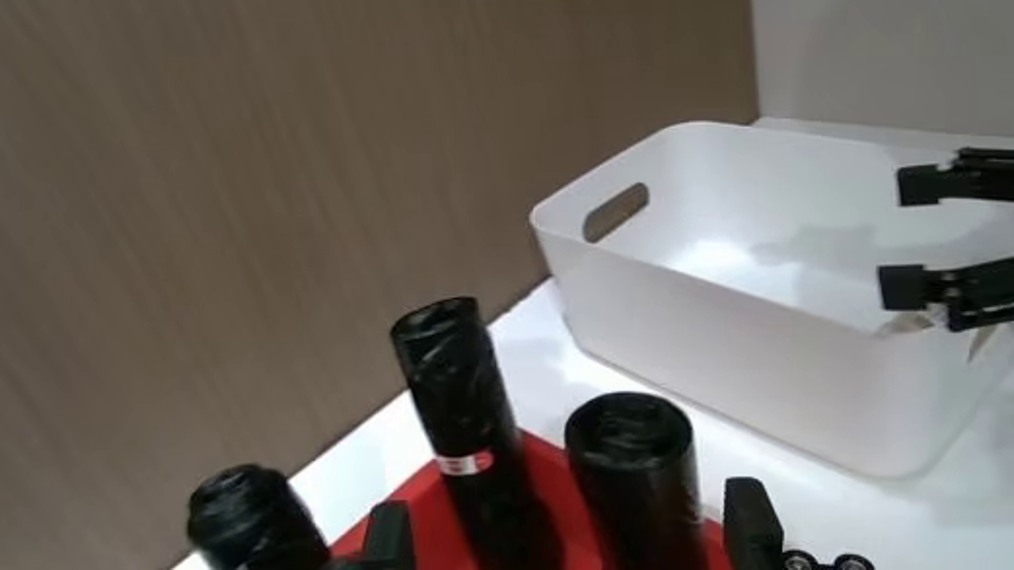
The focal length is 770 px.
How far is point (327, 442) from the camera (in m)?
0.57
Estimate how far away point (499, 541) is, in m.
0.39
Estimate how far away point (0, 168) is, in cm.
38.7
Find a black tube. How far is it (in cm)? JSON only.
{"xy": [631, 440], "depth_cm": 27.6}
